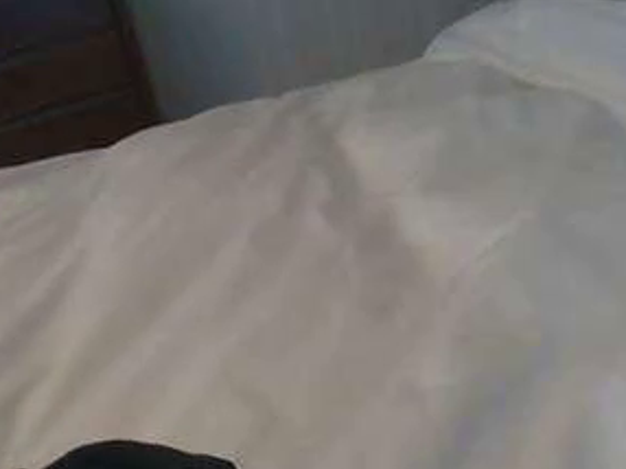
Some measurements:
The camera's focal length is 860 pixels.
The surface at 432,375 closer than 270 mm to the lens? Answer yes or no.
No.
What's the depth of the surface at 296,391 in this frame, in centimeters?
About 47.1 cm from the camera.
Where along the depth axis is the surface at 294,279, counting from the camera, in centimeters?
Around 61.5 cm.
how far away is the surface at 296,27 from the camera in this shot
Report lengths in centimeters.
Roughly 314.9 cm.
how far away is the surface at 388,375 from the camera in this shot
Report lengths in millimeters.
465 mm.
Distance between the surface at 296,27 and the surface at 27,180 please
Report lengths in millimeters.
~2173 mm
